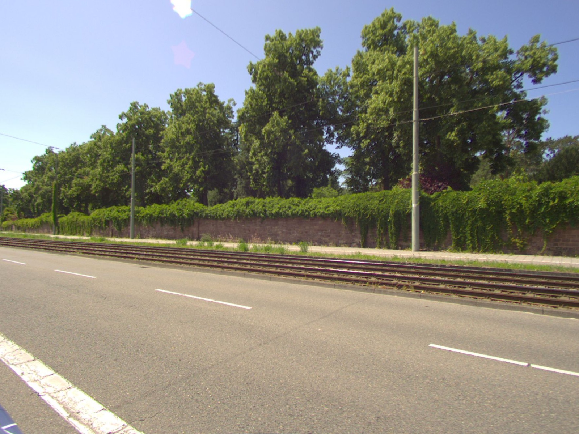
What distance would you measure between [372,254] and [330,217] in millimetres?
4912

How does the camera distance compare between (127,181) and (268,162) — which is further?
(127,181)

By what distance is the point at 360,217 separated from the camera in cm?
2118

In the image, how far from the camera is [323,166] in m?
26.7

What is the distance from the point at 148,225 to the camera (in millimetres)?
34307

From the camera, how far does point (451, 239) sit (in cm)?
1875

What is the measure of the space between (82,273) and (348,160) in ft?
83.0

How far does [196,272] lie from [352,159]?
2314 cm

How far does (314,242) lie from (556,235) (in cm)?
1222

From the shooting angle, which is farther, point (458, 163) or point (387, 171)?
point (387, 171)

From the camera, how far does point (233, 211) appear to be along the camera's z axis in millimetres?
27514

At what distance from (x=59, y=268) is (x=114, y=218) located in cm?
2774

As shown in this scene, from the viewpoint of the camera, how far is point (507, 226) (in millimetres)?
17261

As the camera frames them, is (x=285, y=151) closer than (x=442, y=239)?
No

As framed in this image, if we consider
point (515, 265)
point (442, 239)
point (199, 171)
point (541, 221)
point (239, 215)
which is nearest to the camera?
point (515, 265)

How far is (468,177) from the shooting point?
21.8m

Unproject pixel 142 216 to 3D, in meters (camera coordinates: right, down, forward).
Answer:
(-14.56, -0.07, 34.74)

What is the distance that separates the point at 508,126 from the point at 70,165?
6239cm

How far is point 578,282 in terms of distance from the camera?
10819 mm

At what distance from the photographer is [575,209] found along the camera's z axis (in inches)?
620

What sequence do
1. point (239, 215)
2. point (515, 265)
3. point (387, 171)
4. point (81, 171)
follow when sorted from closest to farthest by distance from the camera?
point (515, 265) < point (239, 215) < point (387, 171) < point (81, 171)

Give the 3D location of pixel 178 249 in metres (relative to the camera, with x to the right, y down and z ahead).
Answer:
(-7.27, 2.08, 23.17)

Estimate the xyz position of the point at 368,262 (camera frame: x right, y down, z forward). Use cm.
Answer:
(329, 184, 1542)
